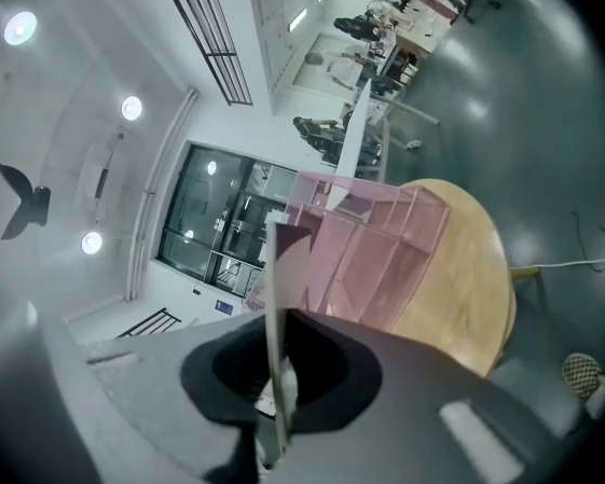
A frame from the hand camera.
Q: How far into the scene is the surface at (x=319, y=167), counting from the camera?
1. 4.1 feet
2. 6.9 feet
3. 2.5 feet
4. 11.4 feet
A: 4.
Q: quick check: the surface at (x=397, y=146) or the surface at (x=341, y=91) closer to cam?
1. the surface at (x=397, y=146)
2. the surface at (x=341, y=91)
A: 1.
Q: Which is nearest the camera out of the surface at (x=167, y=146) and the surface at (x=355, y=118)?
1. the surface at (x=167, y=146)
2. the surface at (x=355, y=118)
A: 2.
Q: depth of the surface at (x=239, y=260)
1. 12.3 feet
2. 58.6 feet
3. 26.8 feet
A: 1.
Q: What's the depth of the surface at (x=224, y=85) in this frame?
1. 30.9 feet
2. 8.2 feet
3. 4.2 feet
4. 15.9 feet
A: 2.
